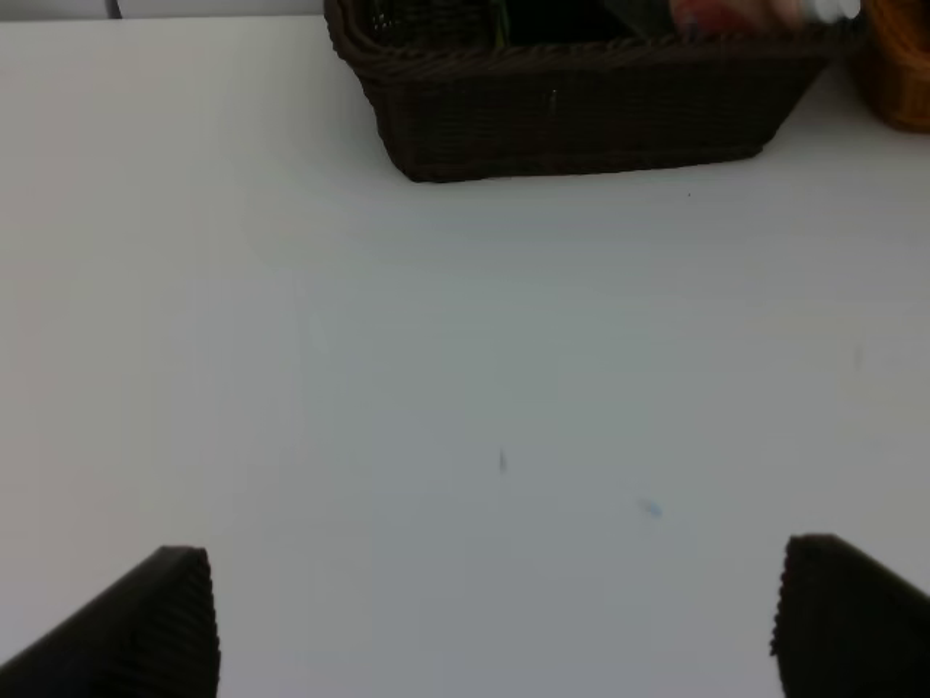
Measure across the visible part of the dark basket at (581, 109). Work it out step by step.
True size: about 25.0 cm
Edge pixels: (364, 91), (807, 91)
Apparent size = 807 - 364 = 443 px
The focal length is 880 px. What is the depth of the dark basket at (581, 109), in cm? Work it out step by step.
Depth = focal length * true size / apparent size = 880 * 25.0 / 443 = 49.7 cm
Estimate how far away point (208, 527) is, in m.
0.402
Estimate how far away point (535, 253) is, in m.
0.512
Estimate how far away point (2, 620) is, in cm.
37.2
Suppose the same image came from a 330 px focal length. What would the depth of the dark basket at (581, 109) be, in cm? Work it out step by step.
Depth = focal length * true size / apparent size = 330 * 25.0 / 443 = 18.6 cm
